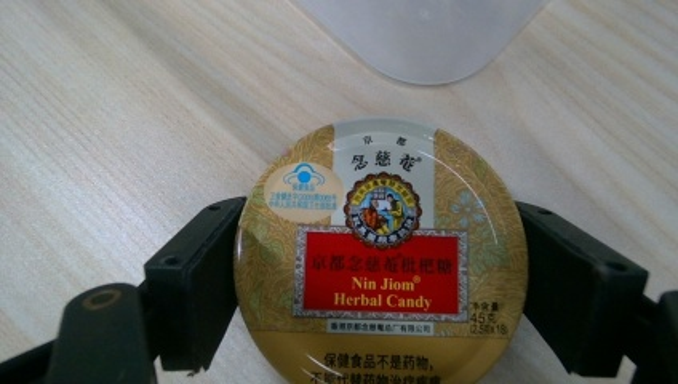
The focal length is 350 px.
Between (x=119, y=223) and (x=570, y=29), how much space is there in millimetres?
159

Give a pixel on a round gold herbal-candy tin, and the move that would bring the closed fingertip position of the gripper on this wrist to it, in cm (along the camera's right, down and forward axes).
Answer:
(381, 256), offset (0.0, 0.5, -4.1)

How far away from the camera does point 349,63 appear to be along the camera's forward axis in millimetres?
113

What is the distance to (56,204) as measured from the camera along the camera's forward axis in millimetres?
106

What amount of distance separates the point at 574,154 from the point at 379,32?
0.074 m

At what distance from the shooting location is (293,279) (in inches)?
2.78

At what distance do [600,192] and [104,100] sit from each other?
0.161 meters

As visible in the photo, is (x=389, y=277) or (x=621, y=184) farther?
(x=621, y=184)

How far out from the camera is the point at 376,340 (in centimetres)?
6.9

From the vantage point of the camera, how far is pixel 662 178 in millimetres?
109

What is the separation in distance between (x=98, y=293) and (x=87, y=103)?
3.07 inches

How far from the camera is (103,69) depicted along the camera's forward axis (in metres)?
0.112

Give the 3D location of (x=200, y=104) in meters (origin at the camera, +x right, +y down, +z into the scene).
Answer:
(-0.044, -0.028, 0.111)

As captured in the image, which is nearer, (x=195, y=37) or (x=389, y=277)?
(x=389, y=277)

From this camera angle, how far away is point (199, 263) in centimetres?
6.4

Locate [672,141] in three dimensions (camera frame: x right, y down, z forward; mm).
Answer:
(108, -17, 111)

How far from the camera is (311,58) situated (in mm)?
113
